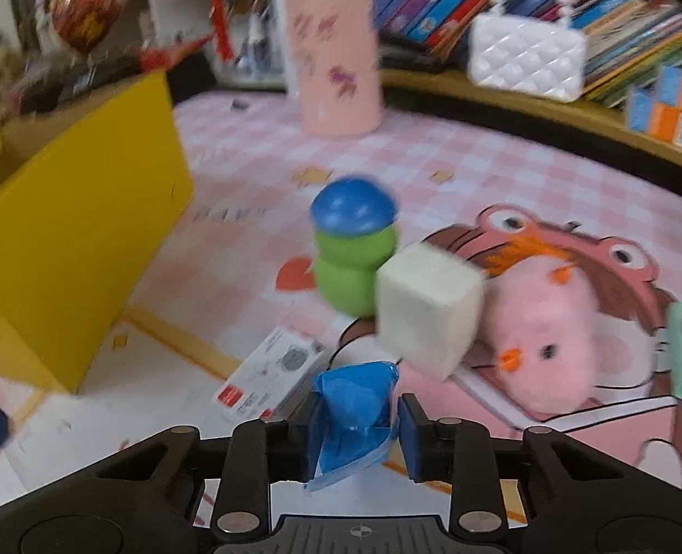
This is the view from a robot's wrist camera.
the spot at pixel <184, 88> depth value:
23.8 inches.
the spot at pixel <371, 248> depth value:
7.5 inches.
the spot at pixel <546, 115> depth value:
14.7 inches.
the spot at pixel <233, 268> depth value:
10.6 inches.
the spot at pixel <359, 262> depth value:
7.7 inches.
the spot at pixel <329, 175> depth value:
13.8 inches.
